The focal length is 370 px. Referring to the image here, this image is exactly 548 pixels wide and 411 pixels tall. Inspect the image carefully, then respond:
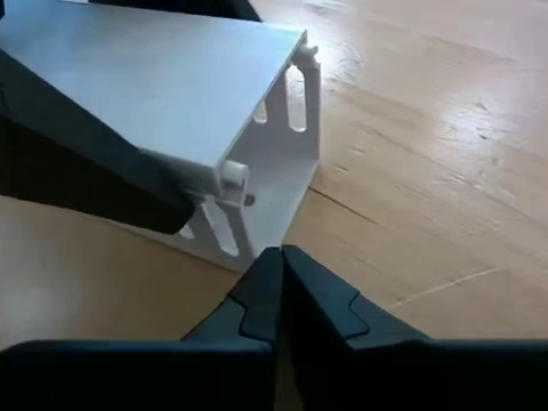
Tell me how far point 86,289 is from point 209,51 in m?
0.090

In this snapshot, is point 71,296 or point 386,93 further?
point 386,93

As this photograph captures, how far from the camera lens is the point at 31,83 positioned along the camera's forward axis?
6.5 centimetres

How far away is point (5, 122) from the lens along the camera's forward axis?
0.060 meters

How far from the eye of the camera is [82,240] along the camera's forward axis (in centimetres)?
13.7

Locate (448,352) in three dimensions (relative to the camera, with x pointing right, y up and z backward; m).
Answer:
(0.017, -0.014, -0.036)

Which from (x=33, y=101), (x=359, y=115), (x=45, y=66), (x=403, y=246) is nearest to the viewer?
(x=33, y=101)

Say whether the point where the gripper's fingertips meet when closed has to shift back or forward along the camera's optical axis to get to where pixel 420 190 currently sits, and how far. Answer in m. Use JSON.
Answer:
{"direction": "forward", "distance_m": 0.025}

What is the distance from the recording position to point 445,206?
13.0 cm

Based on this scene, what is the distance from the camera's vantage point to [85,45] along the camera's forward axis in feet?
0.350

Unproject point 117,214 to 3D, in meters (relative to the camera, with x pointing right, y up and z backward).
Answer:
(-0.035, -0.002, -0.080)

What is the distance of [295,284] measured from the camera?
8.6 cm

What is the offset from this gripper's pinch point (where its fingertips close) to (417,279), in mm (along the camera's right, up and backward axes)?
(40, -4, -8)

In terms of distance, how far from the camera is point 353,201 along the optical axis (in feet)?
0.441

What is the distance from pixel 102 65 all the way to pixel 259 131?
0.176ft

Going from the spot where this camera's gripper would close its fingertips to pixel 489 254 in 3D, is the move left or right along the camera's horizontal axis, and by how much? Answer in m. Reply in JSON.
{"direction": "right", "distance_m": 0.063}

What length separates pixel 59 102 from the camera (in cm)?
6.8

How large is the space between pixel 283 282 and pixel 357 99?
0.106m

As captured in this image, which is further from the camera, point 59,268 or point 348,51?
point 348,51

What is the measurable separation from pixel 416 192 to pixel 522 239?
1.37 inches

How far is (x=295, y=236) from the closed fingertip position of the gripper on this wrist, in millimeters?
20

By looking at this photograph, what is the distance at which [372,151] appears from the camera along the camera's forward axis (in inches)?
5.76

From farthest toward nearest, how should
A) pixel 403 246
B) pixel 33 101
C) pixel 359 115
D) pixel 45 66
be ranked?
1. pixel 359 115
2. pixel 403 246
3. pixel 45 66
4. pixel 33 101

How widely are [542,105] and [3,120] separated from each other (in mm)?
178

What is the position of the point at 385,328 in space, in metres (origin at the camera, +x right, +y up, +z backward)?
(0.019, -0.021, -0.063)

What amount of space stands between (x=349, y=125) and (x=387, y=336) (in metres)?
0.110

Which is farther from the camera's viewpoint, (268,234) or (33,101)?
(268,234)
